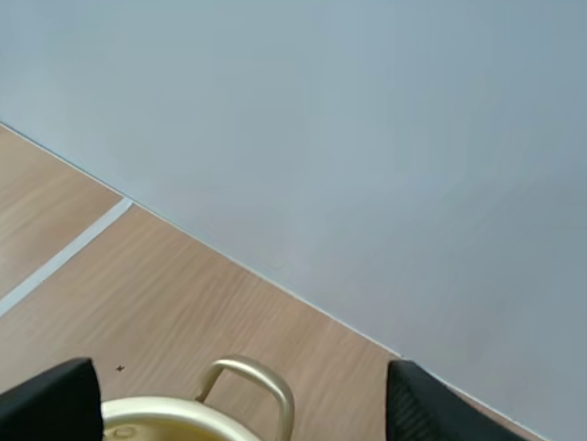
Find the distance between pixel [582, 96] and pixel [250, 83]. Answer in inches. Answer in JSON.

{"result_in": 6.1}

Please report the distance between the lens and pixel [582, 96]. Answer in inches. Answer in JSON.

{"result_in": 6.9}

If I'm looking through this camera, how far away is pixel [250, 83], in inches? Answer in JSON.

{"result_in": 10.5}

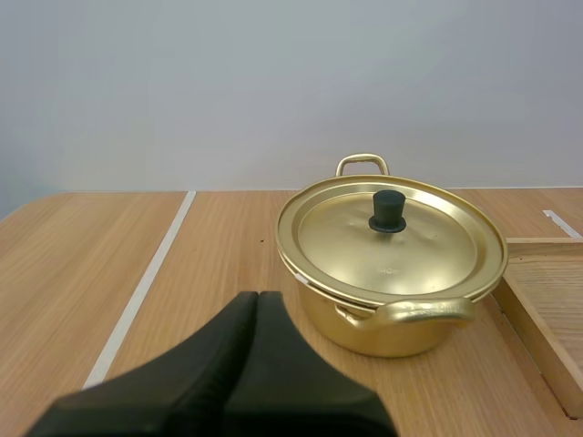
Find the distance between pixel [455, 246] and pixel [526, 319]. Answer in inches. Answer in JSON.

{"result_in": 3.2}

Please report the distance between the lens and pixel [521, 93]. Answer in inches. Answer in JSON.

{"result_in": 16.0}

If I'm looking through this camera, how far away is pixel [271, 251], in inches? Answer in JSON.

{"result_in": 14.5}

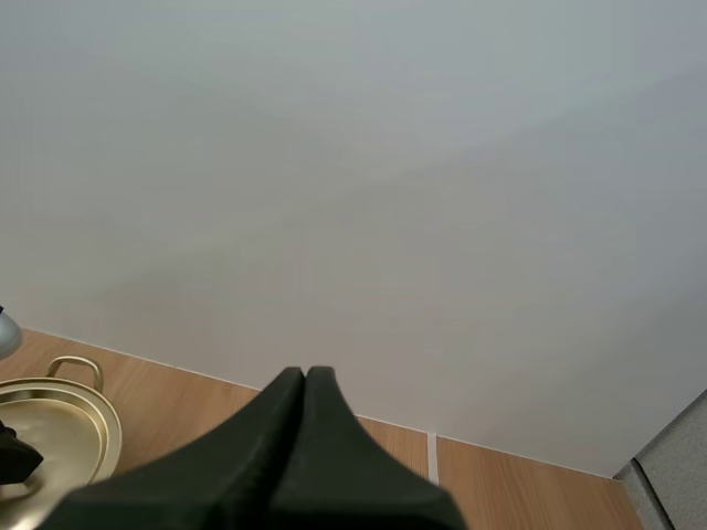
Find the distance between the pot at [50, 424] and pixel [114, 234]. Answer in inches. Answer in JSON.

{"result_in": 7.6}

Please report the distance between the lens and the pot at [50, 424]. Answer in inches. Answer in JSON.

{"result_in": 14.9}

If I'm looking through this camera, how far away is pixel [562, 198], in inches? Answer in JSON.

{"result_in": 15.0}

